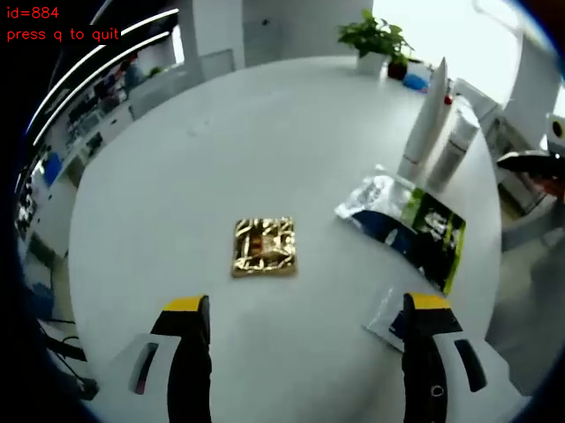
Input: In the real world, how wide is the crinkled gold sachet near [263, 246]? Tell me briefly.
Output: Around 6.1 centimetres across.
